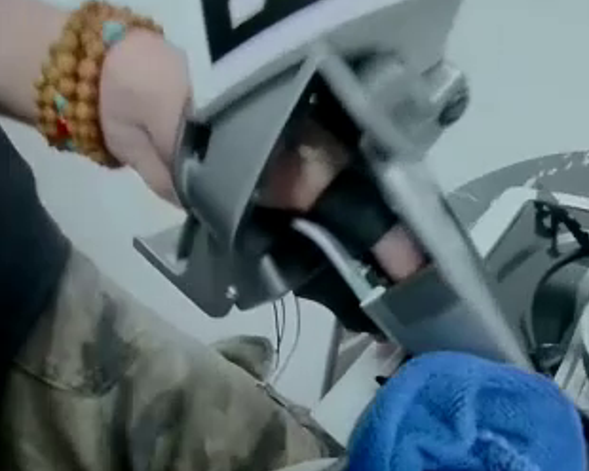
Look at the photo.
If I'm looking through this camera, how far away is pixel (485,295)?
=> Roughly 2.8 in from the viewpoint.
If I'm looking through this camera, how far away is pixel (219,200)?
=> Roughly 3.5 in from the viewpoint.
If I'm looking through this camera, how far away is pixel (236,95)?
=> Roughly 3.0 in from the viewpoint.
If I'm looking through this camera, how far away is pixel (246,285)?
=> Roughly 4.8 in from the viewpoint.
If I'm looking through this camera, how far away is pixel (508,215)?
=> Roughly 7.5 in from the viewpoint.
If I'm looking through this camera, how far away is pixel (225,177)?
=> Roughly 3.4 in from the viewpoint.
